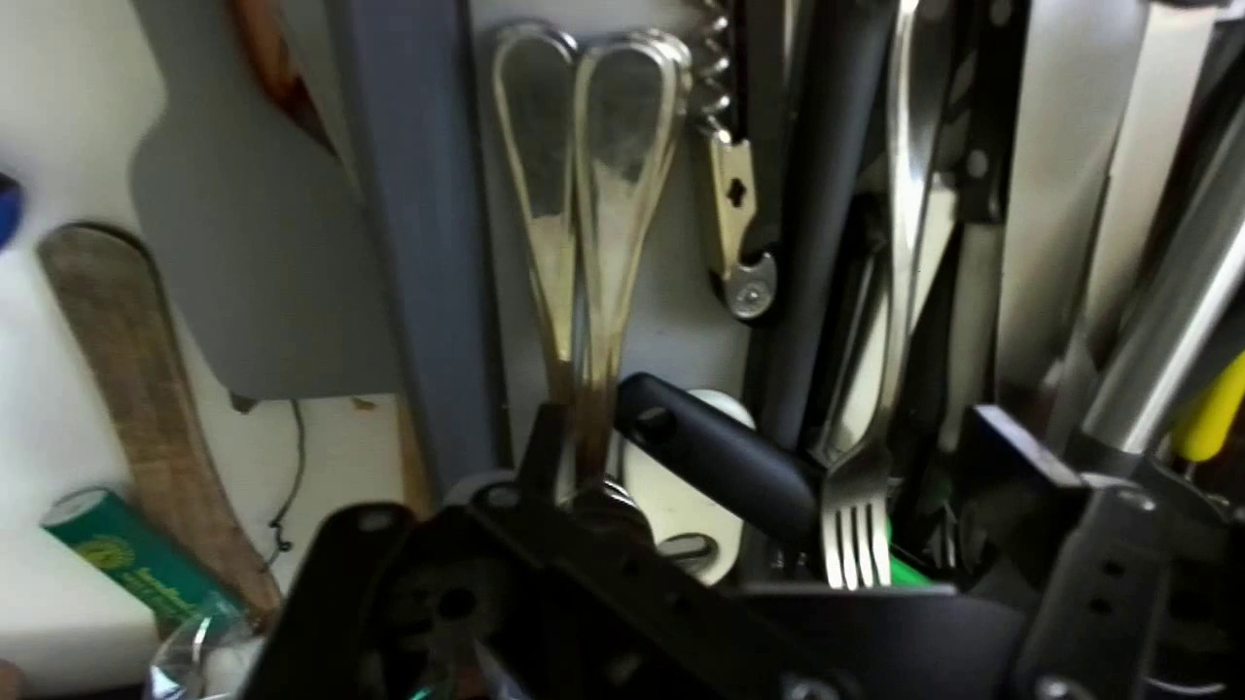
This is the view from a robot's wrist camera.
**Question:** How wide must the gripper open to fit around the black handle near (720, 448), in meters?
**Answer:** 0.026 m

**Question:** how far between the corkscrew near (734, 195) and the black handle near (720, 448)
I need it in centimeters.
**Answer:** 8.1 cm

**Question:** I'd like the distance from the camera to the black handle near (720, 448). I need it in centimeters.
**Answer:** 22.7 cm

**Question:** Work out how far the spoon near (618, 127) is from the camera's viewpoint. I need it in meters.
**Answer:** 0.178 m

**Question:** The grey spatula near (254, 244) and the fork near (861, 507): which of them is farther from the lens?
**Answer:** the fork

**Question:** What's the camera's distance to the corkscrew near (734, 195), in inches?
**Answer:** 7.6 in

